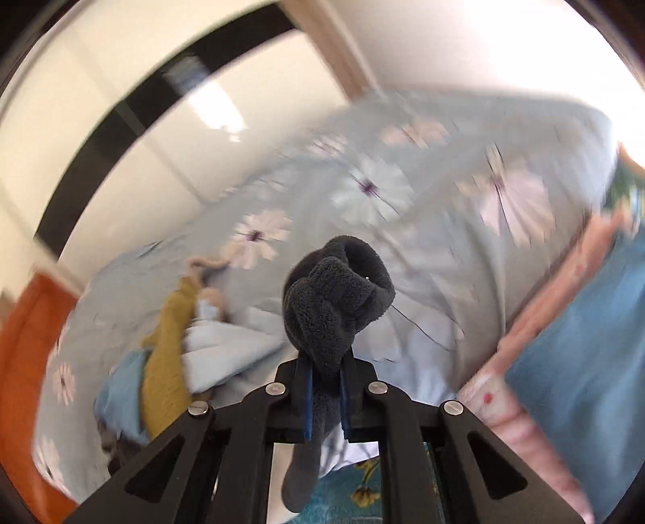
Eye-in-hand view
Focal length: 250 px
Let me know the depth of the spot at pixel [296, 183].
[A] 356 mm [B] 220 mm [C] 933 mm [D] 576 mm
[D] 576 mm
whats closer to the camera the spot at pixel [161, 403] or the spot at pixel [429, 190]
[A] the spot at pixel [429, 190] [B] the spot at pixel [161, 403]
[B] the spot at pixel [161, 403]
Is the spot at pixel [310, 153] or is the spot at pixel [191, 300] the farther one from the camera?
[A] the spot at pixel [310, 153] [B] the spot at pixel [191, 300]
[A] the spot at pixel [310, 153]
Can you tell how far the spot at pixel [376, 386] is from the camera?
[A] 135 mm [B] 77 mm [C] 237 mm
[B] 77 mm
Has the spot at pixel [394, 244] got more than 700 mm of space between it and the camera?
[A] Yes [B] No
[B] No
